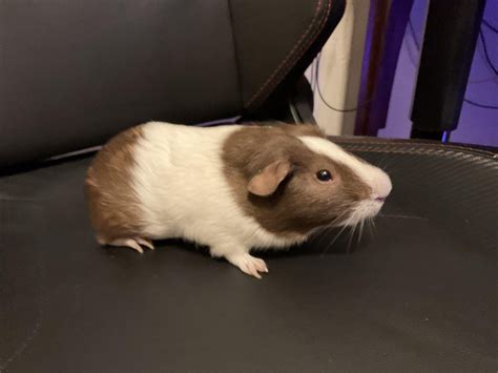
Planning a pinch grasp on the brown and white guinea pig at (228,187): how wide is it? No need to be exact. About 9 centimeters
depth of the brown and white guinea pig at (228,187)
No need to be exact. About 52 centimeters
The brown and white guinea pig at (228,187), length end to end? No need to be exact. About 22 centimeters
